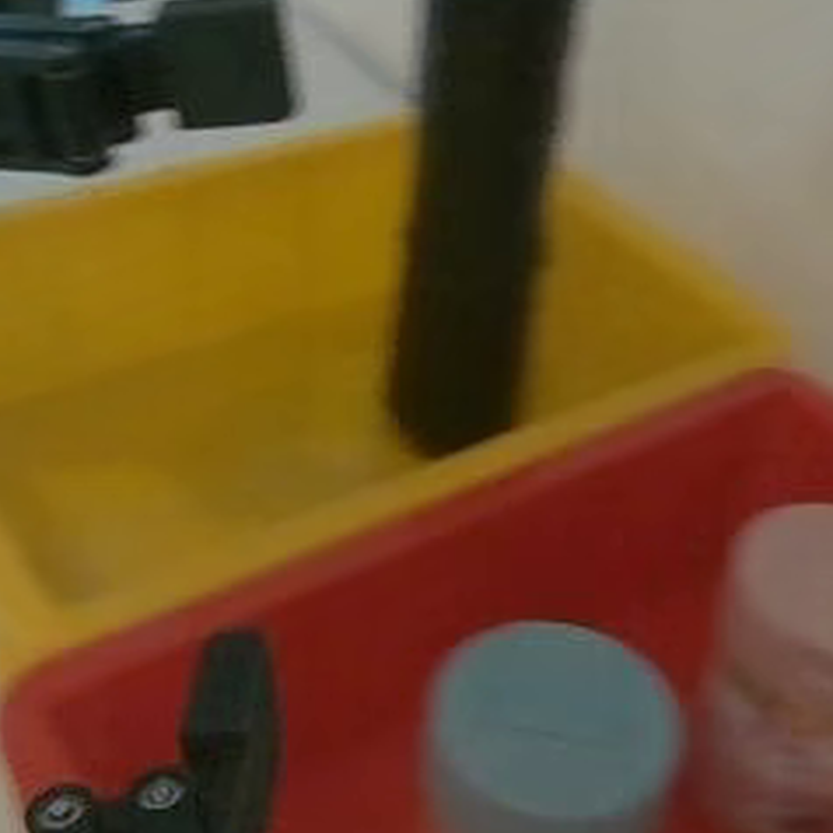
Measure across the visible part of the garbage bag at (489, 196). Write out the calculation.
Physical size: about 3.7 cm
Endpoints: (416, 190), (548, 202)
Size in the image = sqrt((548 - 416)^2 + (202 - 190)^2) = 133 px
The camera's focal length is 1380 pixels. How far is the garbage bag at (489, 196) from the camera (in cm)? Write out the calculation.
Distance = focal length * physical size / size in the image = 1380 * 3.7 / 133 = 38.4 cm
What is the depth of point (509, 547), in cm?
35.6
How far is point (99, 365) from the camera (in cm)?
46.9
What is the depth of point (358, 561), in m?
0.322
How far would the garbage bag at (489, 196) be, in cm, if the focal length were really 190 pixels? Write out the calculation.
Distance = focal length * physical size / size in the image = 190 * 3.7 / 133 = 5.3 cm
